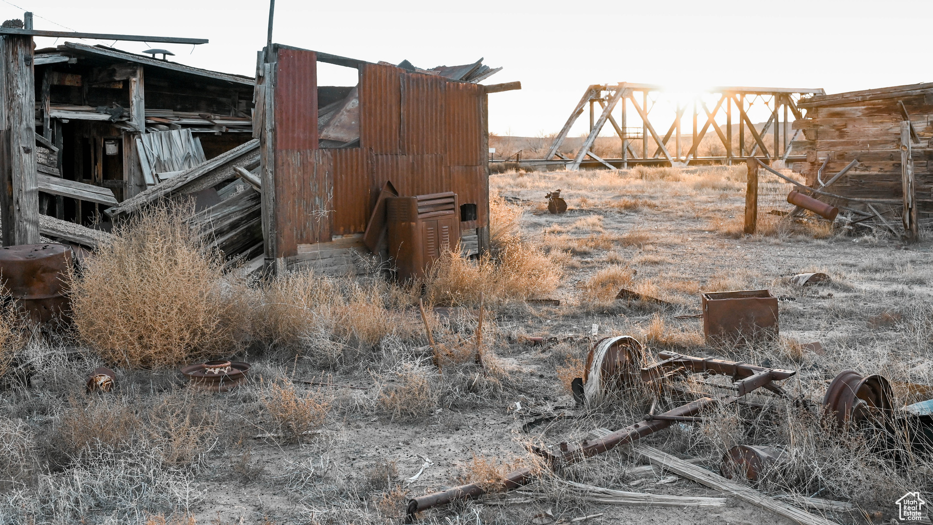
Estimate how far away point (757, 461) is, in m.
3.904
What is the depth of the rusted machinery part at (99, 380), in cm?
536.7
